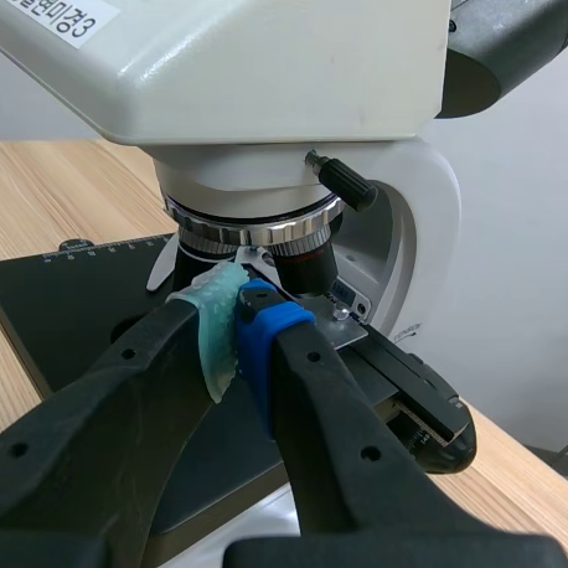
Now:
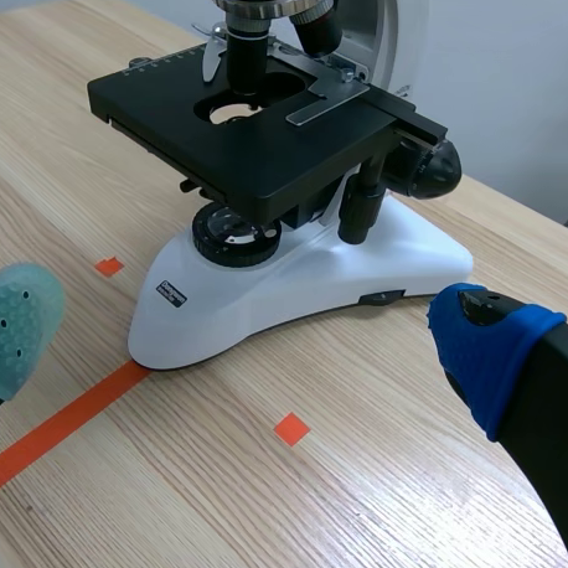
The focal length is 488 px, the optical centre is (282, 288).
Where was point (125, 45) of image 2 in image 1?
[131, 194]
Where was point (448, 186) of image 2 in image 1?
[458, 464]
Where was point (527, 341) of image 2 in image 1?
on the gripper
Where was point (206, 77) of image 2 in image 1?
[150, 285]
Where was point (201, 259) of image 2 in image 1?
hidden
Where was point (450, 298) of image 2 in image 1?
on the gripper
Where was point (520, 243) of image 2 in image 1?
[535, 516]
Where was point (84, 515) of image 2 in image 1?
out of view
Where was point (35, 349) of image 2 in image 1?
on the gripper
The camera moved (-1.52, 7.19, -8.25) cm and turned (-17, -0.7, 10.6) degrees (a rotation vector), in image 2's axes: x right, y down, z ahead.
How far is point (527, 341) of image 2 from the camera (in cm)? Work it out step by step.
Same point in image 1: it moves with the camera, so can't triangulate
Estimated depth ≈ 8.8 cm
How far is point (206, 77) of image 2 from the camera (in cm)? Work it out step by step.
Same point in image 1: (150, 285)
Lens distortion: small
With the camera's turn undone = (150, 285) rotated by (17, 0.7, -10.6) degrees = (139, 162)
Shift in y = 162 - 77 = 85 px
Pixels from centre = 162 - 288 = -126 px
Depth = (focal length · move down - pixels from centre · move ahead) / shift = (488 · 7.19 - (-126) · (-8.25)) / 85 = (3508.72 - 1039.5) / 85 = 2469.22 / 85 = 29.0 cm
